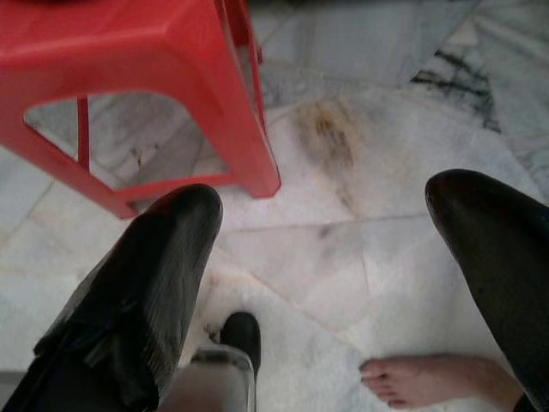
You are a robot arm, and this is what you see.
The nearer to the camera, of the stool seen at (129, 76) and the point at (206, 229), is the point at (206, 229).
